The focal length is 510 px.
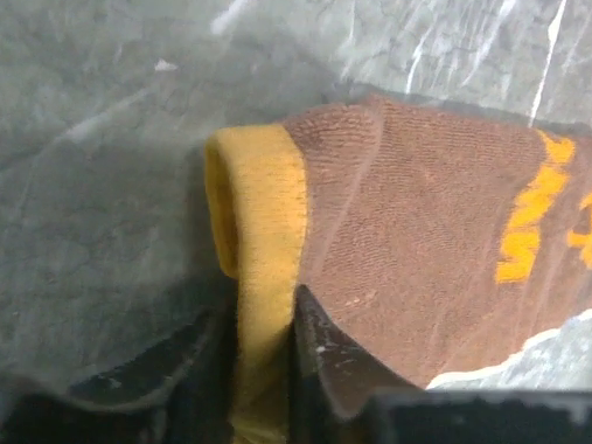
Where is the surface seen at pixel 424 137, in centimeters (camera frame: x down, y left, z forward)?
(-3.0, -4.6, 18.1)

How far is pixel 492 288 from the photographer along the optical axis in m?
0.250

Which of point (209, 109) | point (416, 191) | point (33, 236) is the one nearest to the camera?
point (33, 236)

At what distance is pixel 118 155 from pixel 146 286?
35 millimetres

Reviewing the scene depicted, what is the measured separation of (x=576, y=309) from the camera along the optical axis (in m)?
0.359

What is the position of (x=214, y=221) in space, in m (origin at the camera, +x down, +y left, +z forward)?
(0.000, 0.022, 0.136)

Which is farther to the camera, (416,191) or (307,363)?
(416,191)

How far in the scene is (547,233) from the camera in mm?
276

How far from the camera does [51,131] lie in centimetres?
10.4

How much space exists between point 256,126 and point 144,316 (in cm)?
5.7

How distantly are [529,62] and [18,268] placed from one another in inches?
9.07

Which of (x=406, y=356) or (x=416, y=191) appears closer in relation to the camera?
(x=416, y=191)

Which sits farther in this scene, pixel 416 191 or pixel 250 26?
pixel 416 191

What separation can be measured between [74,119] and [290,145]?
0.049 m

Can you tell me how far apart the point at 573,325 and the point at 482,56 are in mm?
286

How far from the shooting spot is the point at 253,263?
0.387 ft

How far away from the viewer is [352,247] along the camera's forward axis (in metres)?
0.170

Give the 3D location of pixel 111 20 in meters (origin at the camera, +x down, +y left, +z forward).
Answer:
(-0.043, 0.039, 0.107)

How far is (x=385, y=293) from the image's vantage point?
191 mm

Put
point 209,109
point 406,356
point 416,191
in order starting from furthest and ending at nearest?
1. point 406,356
2. point 416,191
3. point 209,109

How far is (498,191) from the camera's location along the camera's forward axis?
227 millimetres

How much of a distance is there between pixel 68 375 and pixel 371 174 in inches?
4.21

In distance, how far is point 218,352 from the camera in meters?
0.092
